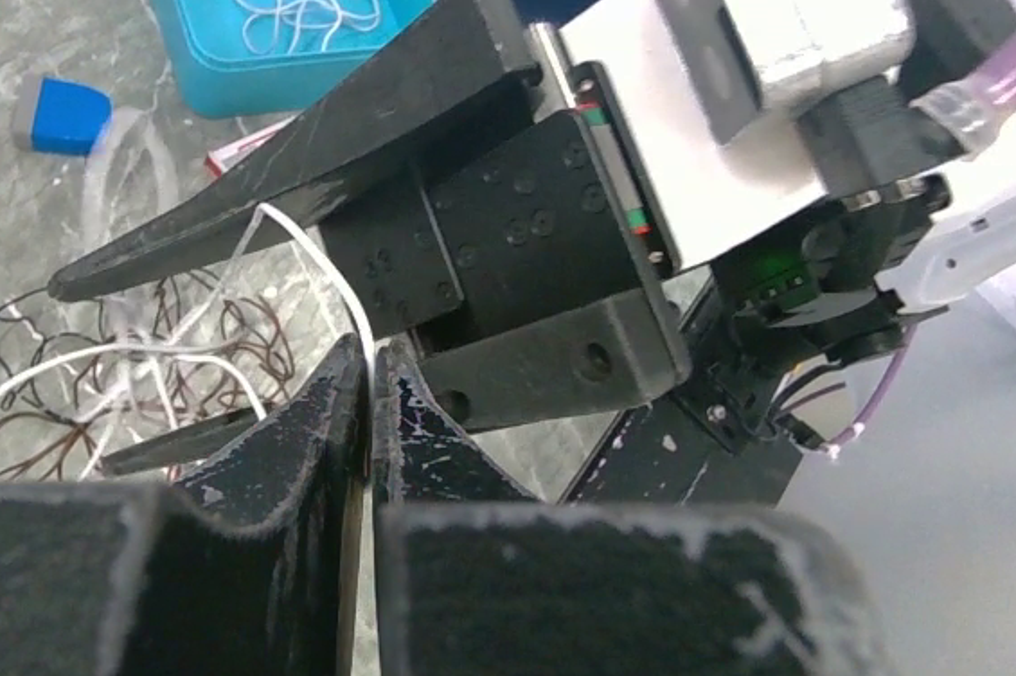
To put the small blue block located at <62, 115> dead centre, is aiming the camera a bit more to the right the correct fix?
no
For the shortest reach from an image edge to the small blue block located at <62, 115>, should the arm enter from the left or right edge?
left
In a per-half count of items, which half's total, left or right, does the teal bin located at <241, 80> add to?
left
